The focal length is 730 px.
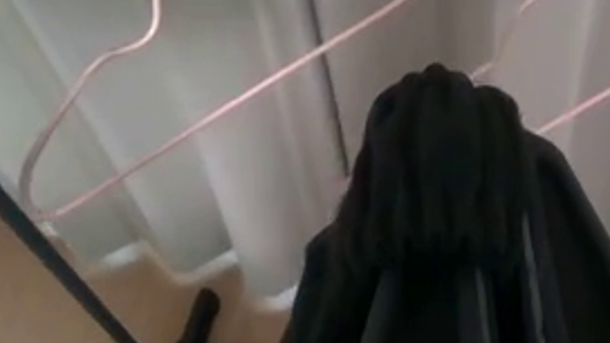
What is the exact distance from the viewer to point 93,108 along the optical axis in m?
1.095

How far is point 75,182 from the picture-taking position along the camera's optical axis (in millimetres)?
1369

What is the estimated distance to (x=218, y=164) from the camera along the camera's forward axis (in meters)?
1.087

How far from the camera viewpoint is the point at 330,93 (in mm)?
865

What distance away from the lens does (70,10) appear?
3.066 ft

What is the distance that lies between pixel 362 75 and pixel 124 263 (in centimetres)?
89.1

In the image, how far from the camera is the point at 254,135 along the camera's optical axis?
106.5 centimetres

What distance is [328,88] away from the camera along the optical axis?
0.859 m

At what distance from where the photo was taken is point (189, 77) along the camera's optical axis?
95.3 cm

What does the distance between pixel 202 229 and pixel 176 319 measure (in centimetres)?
21.1

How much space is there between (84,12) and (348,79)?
33.4cm

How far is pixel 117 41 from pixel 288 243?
491mm

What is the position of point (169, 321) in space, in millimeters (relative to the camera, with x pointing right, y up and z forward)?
(-252, -290, 1471)

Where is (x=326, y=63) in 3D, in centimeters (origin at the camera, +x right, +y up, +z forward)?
(2.8, 12.1, 83.1)

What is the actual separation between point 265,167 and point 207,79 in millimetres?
207

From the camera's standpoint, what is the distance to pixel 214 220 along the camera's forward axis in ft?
4.456

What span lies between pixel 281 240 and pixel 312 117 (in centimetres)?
42.4

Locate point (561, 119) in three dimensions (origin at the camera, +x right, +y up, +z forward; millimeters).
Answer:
(323, 66, 881)
